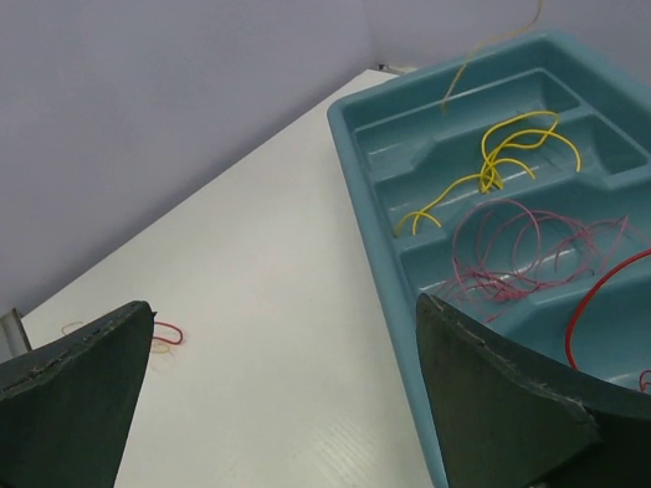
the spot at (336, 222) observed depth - 611 millimeters
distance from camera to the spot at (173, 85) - 696 millimeters
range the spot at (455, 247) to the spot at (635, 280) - 152 millimeters
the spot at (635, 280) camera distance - 352 millimeters
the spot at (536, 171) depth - 547 millimeters
